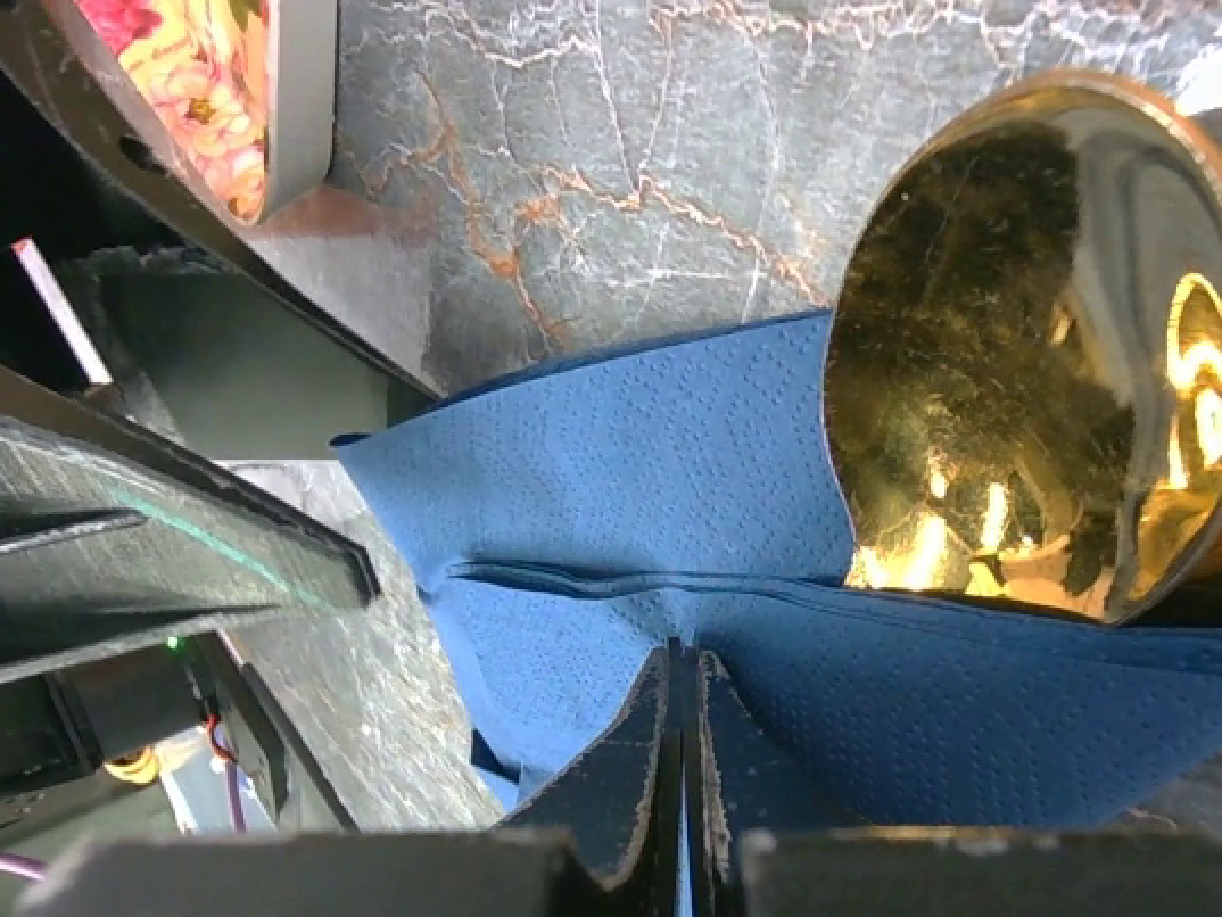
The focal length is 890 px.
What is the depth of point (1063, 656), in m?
0.089
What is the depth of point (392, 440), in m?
0.181
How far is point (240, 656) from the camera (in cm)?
46.0
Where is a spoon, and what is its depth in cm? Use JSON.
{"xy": [1050, 351], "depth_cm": 8.1}
